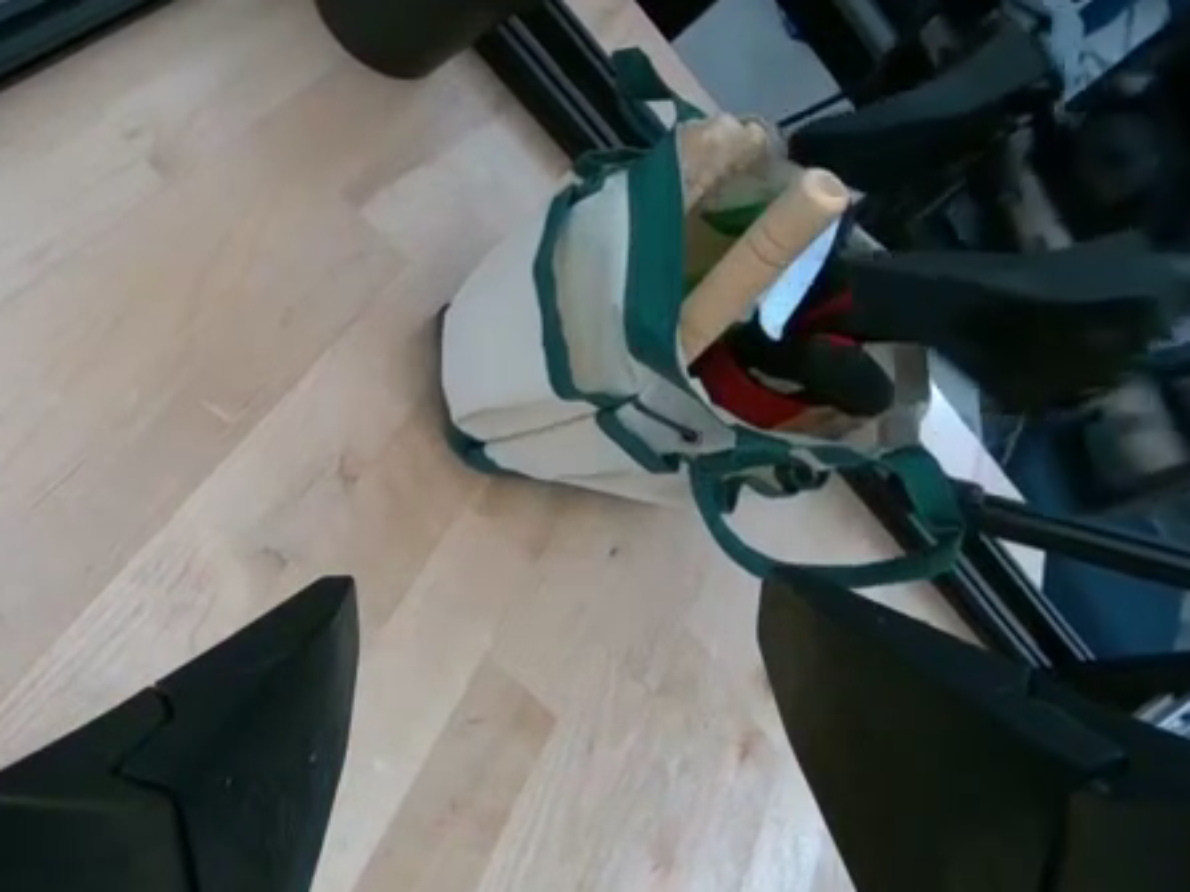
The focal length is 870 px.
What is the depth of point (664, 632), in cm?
44.8
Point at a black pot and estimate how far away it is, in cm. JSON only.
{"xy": [405, 11], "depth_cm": 40.8}
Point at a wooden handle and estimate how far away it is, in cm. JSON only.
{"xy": [807, 206], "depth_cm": 24.7}
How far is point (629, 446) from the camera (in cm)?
33.5
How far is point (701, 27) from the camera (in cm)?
70.2
